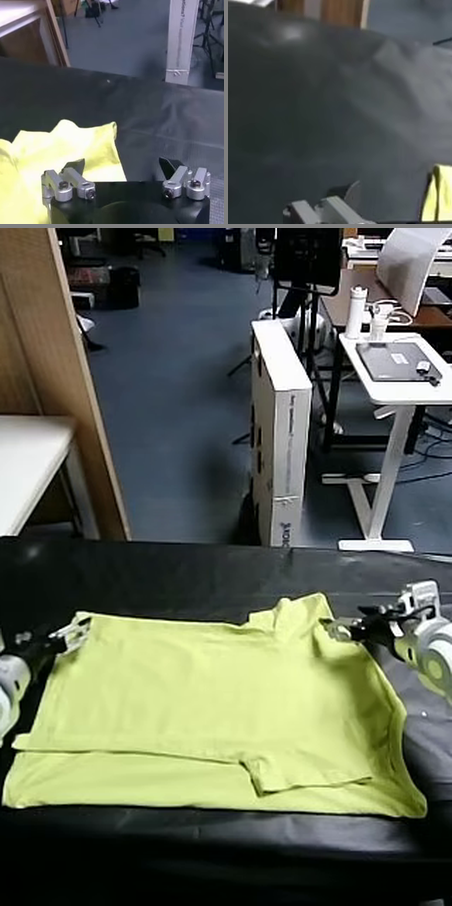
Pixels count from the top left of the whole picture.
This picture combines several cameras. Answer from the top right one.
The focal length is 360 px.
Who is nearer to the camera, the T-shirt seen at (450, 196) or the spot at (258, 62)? T-shirt seen at (450, 196)
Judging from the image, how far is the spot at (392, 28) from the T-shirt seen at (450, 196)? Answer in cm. 228.6
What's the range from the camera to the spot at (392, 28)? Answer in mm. 2406
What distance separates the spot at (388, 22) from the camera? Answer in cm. 246.4
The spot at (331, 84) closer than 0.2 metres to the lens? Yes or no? No.
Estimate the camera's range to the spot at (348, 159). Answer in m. 0.254
